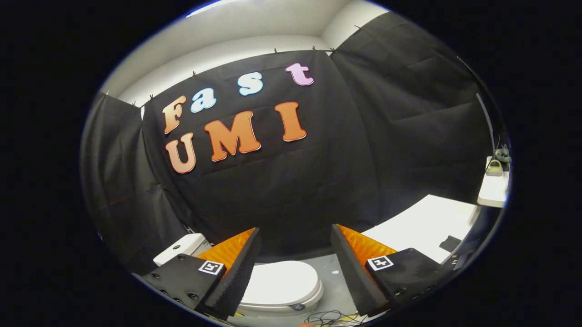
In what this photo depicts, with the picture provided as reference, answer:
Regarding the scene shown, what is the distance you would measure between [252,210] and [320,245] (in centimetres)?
69.1

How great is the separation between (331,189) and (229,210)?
821mm

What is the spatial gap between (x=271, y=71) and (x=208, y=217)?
1.567 metres

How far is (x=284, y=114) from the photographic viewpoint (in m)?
1.055

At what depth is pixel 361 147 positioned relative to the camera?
106.3cm

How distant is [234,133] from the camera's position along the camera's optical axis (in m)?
1.007

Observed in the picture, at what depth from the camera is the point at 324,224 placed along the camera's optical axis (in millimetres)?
1108

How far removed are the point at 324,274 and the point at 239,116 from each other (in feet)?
5.108

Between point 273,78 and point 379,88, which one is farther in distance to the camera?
point 273,78

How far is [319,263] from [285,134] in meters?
1.255

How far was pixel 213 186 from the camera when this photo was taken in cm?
102.3

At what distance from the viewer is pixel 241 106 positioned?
1009 millimetres

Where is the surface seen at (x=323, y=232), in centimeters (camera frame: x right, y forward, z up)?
(23.6, 111.6, -59.7)

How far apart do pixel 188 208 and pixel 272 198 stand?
843mm

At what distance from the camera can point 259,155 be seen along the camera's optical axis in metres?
1.038

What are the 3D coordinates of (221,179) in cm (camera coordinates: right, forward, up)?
(-55.6, 101.9, -8.8)

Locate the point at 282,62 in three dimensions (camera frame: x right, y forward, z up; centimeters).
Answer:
(-11.9, 103.2, 113.4)

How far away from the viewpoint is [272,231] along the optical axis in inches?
43.32

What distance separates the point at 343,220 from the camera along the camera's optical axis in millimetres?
1105
